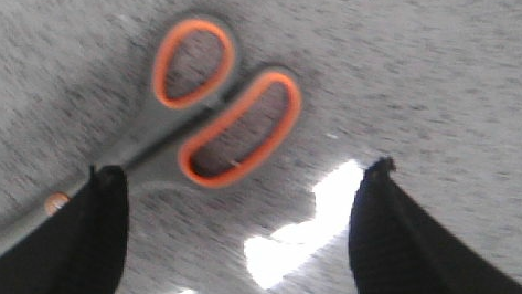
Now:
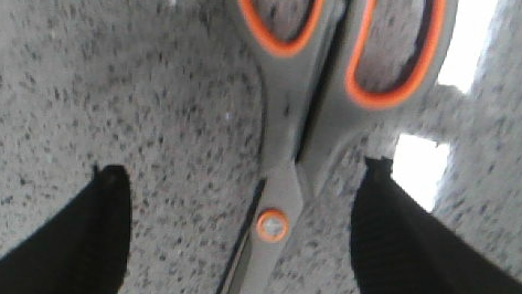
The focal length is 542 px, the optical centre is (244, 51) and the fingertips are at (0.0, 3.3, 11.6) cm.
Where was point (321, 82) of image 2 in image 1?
[167, 140]
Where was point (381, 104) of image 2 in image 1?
[192, 179]
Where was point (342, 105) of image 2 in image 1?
[169, 164]
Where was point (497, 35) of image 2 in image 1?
[284, 192]
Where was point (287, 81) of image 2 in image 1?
[148, 120]
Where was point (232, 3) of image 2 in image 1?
[157, 50]
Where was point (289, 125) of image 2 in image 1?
[129, 147]
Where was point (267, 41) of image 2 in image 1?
[158, 88]
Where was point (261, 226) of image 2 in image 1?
[49, 199]
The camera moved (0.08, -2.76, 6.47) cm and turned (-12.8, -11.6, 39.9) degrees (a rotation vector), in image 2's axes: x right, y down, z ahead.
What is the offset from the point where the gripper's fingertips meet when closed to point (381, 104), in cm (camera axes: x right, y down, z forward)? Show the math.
Match in image 1: (192, 179)
Lens distortion: small
With the camera's turn undone = (192, 179) rotated by (12.8, 11.6, -39.9) degrees = (347, 32)
Disparity in y = 32 - 104 = -72 px
Pixels from centre = 32 - 51 = -19 px
Depth = (focal length * move down - pixels from centre * move ahead) / disparity = (542 * (-2.76) - (-19) * 6.47) / (-72) = (-1495.92 - (-122.93)) / (-72) = -1372.99 / (-72) = 19.1 cm
Right of the camera = (x - centre x) * depth / focal length = (381 - 244) * 19.1 / 542 = 4.8 cm
Down from the camera = (y - centre y) * depth / focal length = (104 - 51) * 19.1 / 542 = 1.9 cm
Offset = (right, down, depth) - fingertips = (4.8, 1.9, 19.1) - (0.0, 3.3, 11.6) = (4.8, -1.4, 7.5) cm
Would the fingertips close on that exact spot? no
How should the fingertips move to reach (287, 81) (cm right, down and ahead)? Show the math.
Match in image 1: (148, 120)
Lens distortion: small
With the camera's turn undone = (148, 120) rotated by (12.8, 11.6, -39.9) degrees = (276, 15)
Disparity in y = 15 - 81 = -66 px
Pixels from centre = 15 - 51 = -36 px
Depth = (focal length * move down - pixels from centre * move ahead) / disparity = (542 * (-2.76) - (-36) * 6.47) / (-66) = (-1495.92 - (-232.92)) / (-66) = -1263 / (-66) = 19.1 cm
Right of the camera = (x - centre x) * depth / focal length = (287 - 244) * 19.1 / 542 = 1.5 cm
Down from the camera = (y - centre y) * depth / focal length = (81 - 51) * 19.1 / 542 = 1.1 cm
Offset = (right, down, depth) - fingertips = (1.5, 1.1, 19.1) - (0.0, 3.3, 11.6) = (1.5, -2.2, 7.5) cm
Would the fingertips close on that exact spot? no
